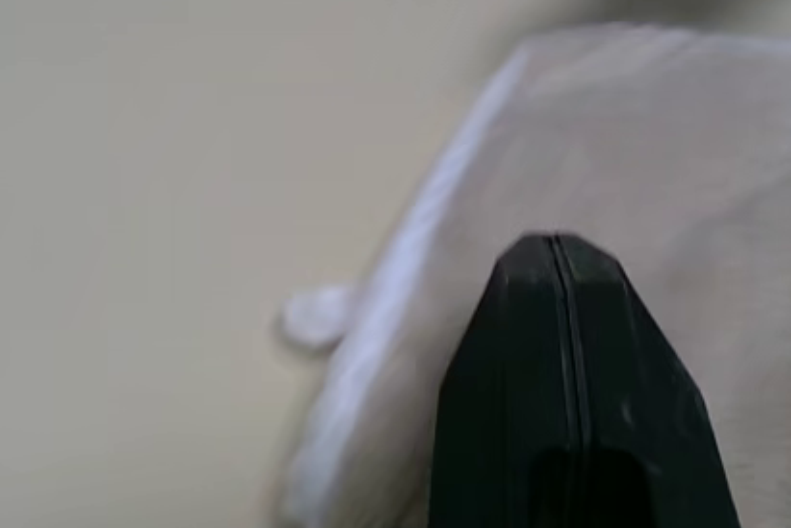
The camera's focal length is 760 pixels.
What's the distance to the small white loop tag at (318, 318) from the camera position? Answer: 19.4 centimetres
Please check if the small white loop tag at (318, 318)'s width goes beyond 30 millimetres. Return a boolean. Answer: false
